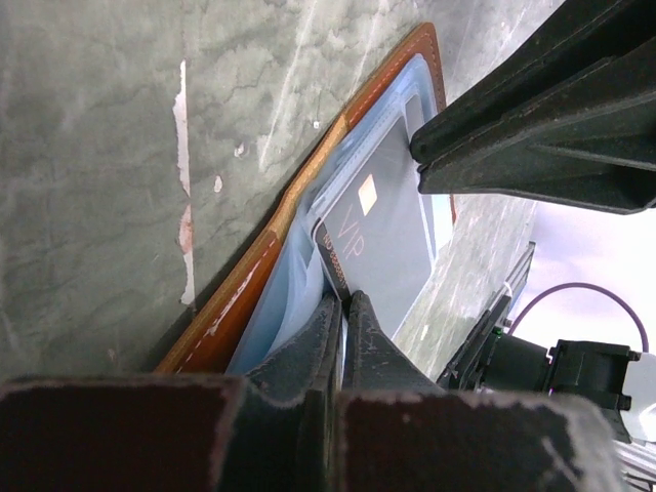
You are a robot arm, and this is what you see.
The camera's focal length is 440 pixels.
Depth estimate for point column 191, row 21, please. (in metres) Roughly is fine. Roughly 0.08 metres
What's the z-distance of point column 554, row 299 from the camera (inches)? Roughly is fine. Roughly 27 inches
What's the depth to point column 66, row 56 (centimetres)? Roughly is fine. Roughly 7 centimetres
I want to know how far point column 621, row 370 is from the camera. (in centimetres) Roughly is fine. Roughly 37 centimetres
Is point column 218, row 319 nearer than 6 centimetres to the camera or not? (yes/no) No
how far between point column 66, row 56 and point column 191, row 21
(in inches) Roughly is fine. Roughly 1 inch
